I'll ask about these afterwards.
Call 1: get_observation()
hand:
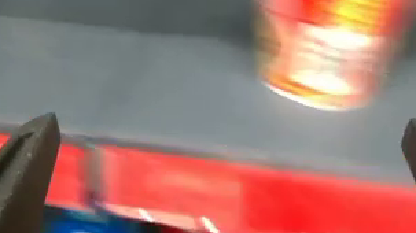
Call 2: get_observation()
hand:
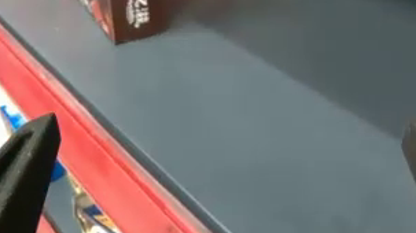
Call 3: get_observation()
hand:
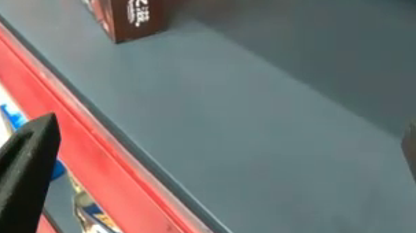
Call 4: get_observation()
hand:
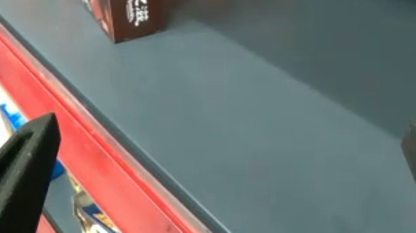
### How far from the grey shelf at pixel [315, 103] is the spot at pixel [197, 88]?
about 8.4 cm

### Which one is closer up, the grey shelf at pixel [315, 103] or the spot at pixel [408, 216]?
the spot at pixel [408, 216]

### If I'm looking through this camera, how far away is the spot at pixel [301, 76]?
about 34.4 cm

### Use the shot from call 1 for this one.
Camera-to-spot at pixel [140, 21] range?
about 38.3 cm

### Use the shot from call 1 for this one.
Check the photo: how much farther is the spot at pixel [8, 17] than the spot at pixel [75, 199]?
about 10.4 cm

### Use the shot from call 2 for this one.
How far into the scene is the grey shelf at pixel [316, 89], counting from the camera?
about 33.4 cm

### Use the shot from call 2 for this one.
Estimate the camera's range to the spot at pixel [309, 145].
about 29.2 cm

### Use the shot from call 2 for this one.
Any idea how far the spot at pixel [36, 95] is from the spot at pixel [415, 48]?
about 30.8 cm

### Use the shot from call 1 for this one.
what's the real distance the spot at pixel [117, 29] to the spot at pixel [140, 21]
about 2.2 cm

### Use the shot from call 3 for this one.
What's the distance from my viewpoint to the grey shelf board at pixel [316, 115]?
about 31.2 cm

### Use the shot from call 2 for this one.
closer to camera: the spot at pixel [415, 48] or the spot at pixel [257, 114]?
the spot at pixel [257, 114]

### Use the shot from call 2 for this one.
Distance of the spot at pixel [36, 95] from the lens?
about 36.7 cm

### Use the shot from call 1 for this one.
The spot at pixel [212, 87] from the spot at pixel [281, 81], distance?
about 4.8 cm

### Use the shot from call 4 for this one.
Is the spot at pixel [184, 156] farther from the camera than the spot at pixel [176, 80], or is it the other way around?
the spot at pixel [176, 80]

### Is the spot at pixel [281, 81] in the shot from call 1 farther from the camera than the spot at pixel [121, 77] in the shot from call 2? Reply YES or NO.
NO

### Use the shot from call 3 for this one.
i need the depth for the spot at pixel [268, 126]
about 30.5 cm

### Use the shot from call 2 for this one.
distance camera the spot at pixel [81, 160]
about 33.7 cm

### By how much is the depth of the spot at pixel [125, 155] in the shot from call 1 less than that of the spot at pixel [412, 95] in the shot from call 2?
5.9 cm

